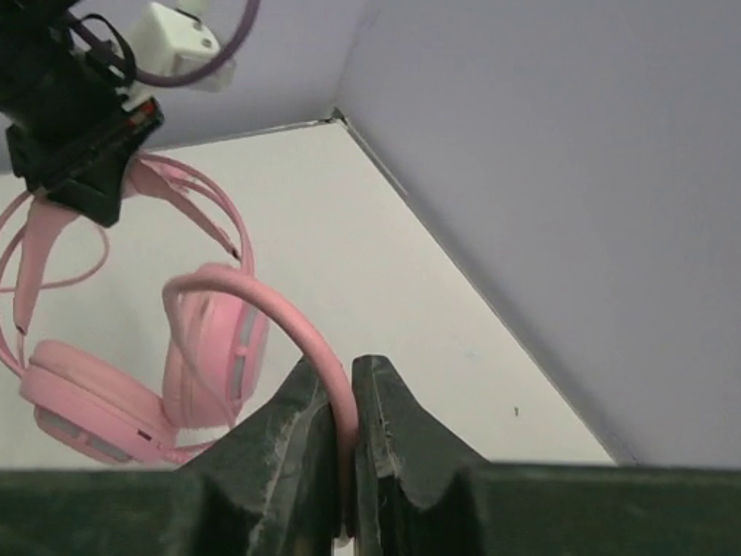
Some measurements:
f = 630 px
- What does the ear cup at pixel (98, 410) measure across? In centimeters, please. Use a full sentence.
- Width-wise, the ear cup at pixel (98, 410) comes in at 5.3 centimeters.
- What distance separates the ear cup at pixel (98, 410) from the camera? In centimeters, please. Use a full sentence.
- The depth of the ear cup at pixel (98, 410) is 35.9 centimeters.
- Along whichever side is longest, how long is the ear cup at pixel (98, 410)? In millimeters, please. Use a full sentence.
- Measured along its longest side, the ear cup at pixel (98, 410) is about 95 millimeters.
